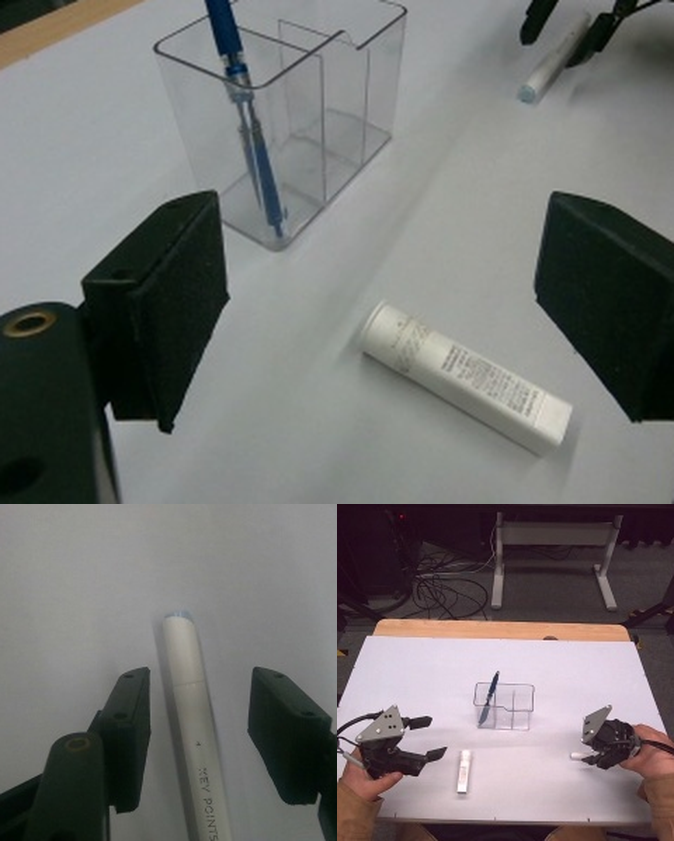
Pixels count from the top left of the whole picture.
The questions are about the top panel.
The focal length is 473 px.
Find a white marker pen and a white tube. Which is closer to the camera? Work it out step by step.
White marker pen: at (550, 68), depth: about 36.3 cm
White tube: at (464, 377), depth: about 19.2 cm
Comparison: 19.2 < 36.3
Answer: white tube
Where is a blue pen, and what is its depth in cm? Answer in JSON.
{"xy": [237, 86], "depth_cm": 18.2}
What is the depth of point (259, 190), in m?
0.227
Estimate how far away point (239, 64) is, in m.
0.223
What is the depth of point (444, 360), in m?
0.196
